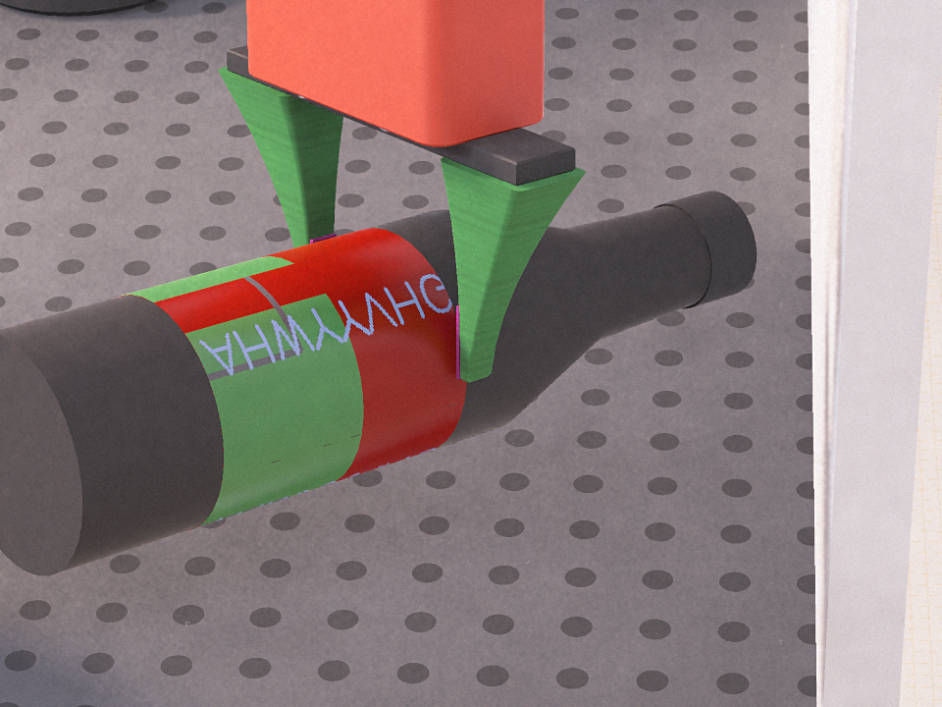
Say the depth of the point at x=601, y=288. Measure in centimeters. Around 85.5 cm
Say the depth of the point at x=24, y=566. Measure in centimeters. Around 77.8 cm
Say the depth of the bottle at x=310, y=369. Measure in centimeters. Around 78.4 cm
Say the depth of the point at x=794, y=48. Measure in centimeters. Around 121.4 cm
